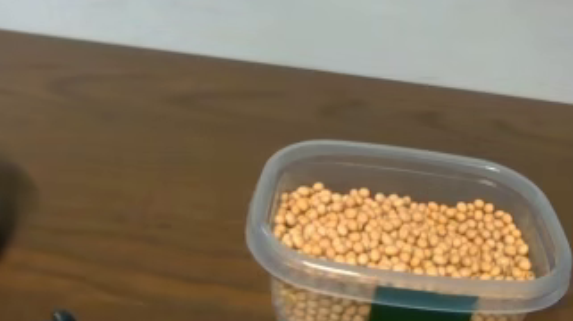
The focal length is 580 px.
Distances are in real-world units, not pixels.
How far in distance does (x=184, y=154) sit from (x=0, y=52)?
0.260 m

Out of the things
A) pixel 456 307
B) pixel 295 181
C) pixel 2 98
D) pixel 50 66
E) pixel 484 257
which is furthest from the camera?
pixel 50 66

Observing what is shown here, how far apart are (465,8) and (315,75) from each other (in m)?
0.166

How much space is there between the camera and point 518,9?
0.558m

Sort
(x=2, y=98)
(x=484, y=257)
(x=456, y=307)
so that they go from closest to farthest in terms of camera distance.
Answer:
(x=456, y=307) → (x=484, y=257) → (x=2, y=98)

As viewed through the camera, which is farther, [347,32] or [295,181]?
[347,32]

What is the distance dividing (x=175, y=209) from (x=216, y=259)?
57mm

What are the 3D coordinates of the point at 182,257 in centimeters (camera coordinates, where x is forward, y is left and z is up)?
(35.5, 6.0, -5.8)

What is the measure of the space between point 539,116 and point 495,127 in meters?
0.065

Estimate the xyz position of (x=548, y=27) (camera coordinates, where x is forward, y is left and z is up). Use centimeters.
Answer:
(56.3, -26.8, 13.6)

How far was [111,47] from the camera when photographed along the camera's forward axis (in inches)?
24.51

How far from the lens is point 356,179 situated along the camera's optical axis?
13.30 inches

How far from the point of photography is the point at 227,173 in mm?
435

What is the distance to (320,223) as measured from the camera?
0.984ft

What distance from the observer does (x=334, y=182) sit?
0.337 meters

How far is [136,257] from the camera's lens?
1.160 feet

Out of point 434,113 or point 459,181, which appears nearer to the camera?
point 459,181

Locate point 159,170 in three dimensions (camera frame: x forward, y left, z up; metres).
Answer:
(0.435, 0.089, -0.007)

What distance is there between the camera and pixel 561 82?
0.591 metres

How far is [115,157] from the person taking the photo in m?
0.446

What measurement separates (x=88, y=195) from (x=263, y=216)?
0.176m

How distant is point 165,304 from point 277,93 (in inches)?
11.04

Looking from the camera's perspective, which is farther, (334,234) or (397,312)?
(334,234)
